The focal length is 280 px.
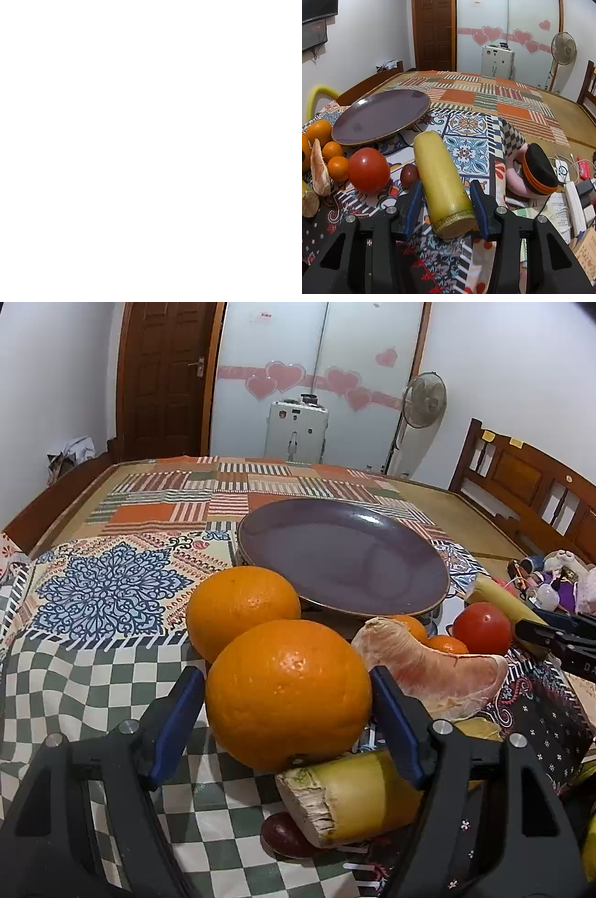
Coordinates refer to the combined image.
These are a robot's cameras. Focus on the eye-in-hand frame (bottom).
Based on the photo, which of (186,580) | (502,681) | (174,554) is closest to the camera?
(502,681)

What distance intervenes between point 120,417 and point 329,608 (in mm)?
2818

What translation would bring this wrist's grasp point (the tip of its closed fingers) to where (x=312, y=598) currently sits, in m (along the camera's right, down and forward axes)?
(0.014, -0.035, 0.050)

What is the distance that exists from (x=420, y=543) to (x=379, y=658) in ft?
0.610

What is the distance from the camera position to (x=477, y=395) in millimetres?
1114

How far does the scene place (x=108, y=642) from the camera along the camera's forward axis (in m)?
0.152

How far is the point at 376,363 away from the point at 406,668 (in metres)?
2.322

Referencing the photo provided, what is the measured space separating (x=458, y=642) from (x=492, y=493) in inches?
60.50

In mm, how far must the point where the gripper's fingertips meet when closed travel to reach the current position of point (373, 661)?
43

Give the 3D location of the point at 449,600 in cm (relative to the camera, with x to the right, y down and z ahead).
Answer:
(14.8, 0.0, 24.8)

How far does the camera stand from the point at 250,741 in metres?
0.083

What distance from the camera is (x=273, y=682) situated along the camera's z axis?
0.278ft

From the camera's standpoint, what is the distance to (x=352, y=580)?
0.744 ft

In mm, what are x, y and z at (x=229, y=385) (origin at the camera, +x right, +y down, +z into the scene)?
(-459, -1476, 1485)

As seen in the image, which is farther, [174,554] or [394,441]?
[394,441]

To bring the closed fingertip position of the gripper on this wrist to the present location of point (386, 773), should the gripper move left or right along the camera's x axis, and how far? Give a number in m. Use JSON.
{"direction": "right", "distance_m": 0.037}

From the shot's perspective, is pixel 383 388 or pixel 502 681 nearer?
pixel 502 681

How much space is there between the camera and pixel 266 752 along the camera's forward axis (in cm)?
8.4

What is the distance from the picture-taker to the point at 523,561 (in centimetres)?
80.2

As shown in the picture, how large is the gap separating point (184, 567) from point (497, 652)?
255 mm

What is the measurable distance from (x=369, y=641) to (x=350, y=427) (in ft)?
7.193

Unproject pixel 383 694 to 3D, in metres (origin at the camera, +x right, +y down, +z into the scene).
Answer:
(0.030, 0.033, 0.092)

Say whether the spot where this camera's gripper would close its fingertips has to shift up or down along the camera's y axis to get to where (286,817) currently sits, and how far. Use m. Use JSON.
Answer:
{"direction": "down", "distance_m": 0.054}

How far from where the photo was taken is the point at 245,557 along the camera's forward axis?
202 mm

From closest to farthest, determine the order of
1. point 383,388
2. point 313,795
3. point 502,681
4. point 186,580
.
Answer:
point 313,795 → point 502,681 → point 186,580 → point 383,388

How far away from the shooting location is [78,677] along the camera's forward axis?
4.97 inches

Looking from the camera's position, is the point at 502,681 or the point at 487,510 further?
the point at 487,510
